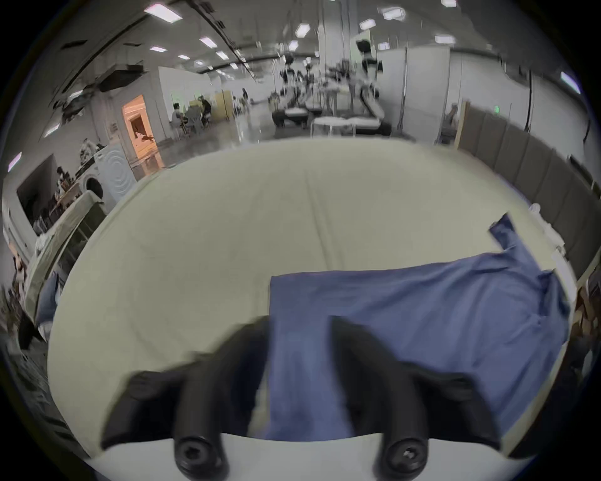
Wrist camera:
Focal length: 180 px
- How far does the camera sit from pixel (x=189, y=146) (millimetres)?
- 2862 millimetres.
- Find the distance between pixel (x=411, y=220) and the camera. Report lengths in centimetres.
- 25.9 centimetres.
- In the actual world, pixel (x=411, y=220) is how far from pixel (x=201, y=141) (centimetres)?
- 409.1 centimetres.
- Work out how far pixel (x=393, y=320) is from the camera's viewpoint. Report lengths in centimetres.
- 13.3 centimetres.
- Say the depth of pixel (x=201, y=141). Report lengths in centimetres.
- 296.9 centimetres.
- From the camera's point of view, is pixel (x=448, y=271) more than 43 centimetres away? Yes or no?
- No.
